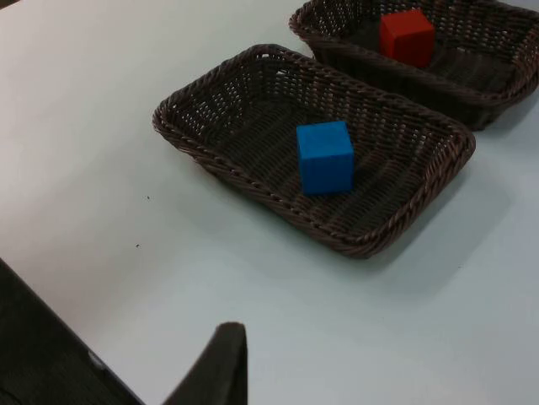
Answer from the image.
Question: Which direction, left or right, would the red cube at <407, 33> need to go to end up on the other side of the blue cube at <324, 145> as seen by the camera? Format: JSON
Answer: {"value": "left"}

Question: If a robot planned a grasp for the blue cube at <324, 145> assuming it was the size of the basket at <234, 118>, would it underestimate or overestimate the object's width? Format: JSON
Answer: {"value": "overestimate"}

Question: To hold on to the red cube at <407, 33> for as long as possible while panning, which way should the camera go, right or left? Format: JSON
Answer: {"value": "right"}

